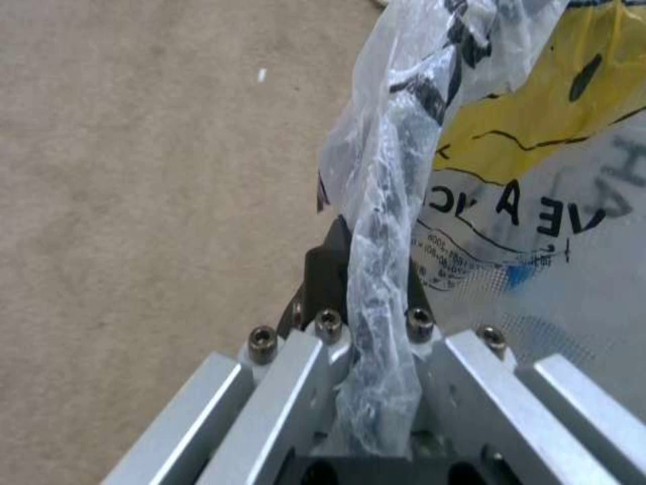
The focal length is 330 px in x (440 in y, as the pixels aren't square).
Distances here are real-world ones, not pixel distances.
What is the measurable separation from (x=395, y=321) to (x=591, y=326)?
0.557ft

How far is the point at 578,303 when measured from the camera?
0.637ft

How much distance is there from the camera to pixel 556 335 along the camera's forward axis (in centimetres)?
20.4

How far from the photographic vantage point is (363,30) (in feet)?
2.16

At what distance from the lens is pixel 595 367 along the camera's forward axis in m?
0.20

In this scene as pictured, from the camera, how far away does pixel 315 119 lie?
566mm

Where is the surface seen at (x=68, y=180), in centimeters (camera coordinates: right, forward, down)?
(-36.6, 46.0, -6.9)

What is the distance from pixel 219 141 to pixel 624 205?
49.1cm

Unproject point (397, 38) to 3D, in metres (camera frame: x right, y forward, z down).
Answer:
(0.026, 0.118, -0.056)

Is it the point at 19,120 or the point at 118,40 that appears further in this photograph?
the point at 118,40

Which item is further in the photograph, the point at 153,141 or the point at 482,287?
the point at 153,141

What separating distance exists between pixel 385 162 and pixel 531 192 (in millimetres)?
128

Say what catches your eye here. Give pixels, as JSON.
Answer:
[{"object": "crinkly clear bag", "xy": [539, 201]}]

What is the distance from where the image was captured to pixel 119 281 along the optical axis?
421 millimetres

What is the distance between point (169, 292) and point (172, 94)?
264mm

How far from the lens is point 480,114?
167 mm

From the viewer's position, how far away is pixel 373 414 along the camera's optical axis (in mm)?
93

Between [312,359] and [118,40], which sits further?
[118,40]
